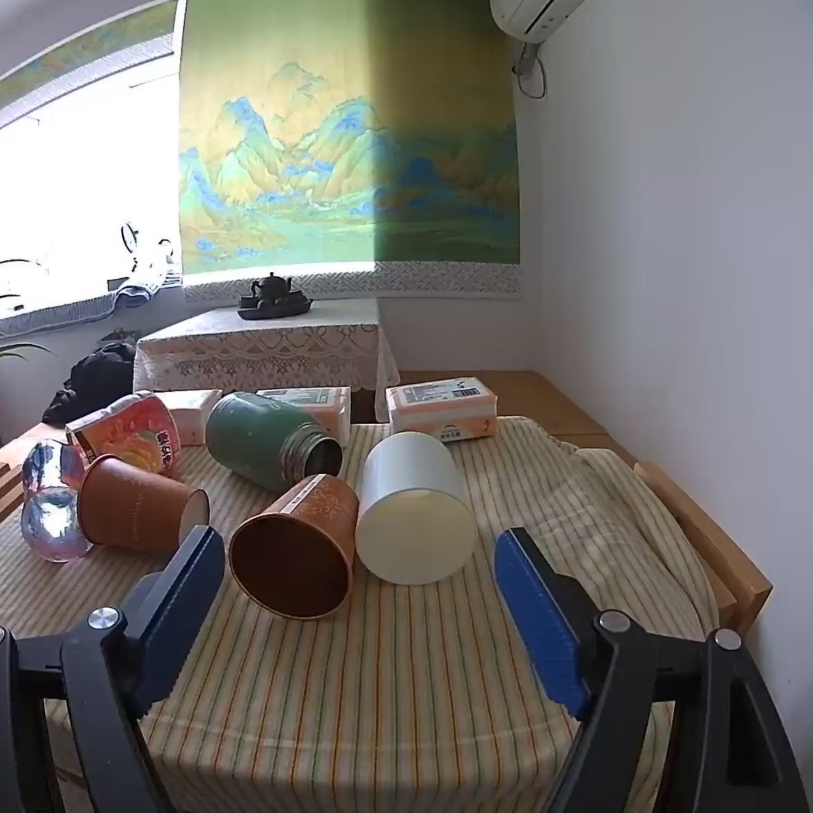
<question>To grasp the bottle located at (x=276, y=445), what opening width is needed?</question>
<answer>2.9in</answer>
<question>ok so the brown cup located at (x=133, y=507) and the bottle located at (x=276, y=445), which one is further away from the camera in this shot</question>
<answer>the bottle</answer>
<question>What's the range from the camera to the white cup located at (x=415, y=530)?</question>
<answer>9.8in</answer>
